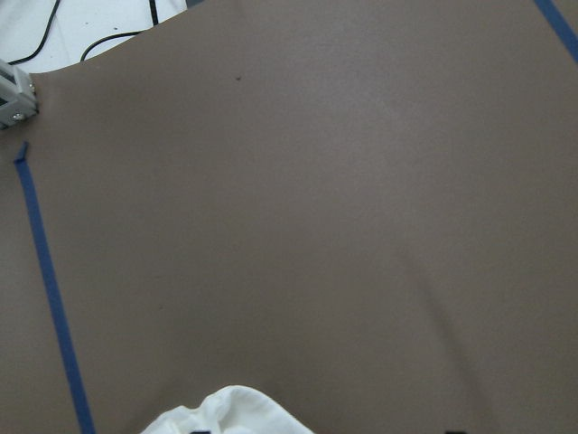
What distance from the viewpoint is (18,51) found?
0.50 meters

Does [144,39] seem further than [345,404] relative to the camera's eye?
Yes

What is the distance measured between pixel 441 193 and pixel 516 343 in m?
0.10

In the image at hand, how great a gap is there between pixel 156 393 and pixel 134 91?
0.23 meters

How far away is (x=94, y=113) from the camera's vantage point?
332mm

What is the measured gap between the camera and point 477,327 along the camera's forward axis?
0.825 feet

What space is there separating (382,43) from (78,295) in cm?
28.6

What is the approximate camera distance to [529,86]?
279 mm

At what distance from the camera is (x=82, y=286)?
0.988 feet

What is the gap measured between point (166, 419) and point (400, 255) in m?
0.18

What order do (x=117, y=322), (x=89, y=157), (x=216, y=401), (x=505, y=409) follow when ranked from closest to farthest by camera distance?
1. (x=505, y=409)
2. (x=216, y=401)
3. (x=117, y=322)
4. (x=89, y=157)

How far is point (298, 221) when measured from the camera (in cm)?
28.4

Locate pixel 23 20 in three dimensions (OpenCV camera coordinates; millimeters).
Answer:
(-326, -239, 508)

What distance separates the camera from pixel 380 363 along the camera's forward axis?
256mm

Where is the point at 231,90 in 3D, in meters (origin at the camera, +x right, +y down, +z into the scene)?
(-0.044, -0.095, 0.317)

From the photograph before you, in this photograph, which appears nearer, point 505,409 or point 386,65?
point 505,409

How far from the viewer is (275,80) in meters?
0.31

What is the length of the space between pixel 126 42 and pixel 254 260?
0.21 m

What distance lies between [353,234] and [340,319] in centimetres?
5.5

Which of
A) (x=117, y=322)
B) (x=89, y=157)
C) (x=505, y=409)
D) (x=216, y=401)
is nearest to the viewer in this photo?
(x=505, y=409)

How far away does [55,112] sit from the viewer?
338 mm

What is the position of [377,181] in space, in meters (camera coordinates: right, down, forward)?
(0.059, -0.023, 0.282)

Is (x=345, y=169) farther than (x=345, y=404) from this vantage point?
Yes
